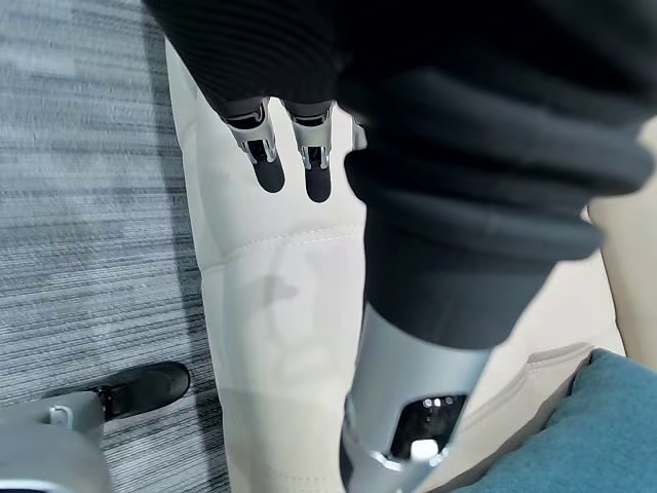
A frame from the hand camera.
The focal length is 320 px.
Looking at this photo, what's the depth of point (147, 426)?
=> 55.9 cm
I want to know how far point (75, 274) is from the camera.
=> 54.9 cm
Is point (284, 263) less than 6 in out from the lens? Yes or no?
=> no
